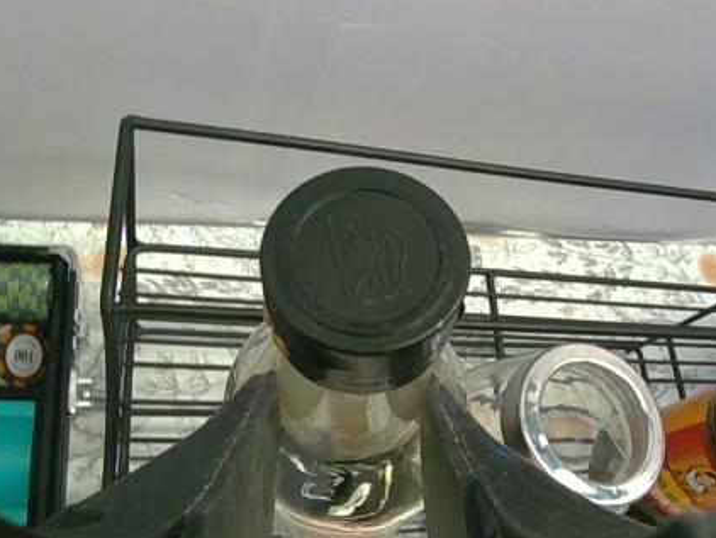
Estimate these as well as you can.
| est. distance the spot at pixel (533, 428) to the black cap @ (367, 267) | 180 mm |
| the spot at pixel (333, 138) observed depth | 435 mm |
| distance to the spot at pixel (533, 428) minus distance to the spot at pixel (457, 423) | 143 mm |
| the spot at pixel (416, 24) vs the black cap @ (367, 267) depth delta | 252 mm |
| more distant of the spot at pixel (243, 464) / the spot at pixel (112, 9) | the spot at pixel (112, 9) |
| distance between the spot at pixel (333, 138) and the spot at pixel (243, 464) | 357 mm |
| dist the spot at pixel (112, 9) to the spot at pixel (416, 24) | 150 mm |
| the spot at pixel (665, 250) distance from viewpoint | 661 mm |
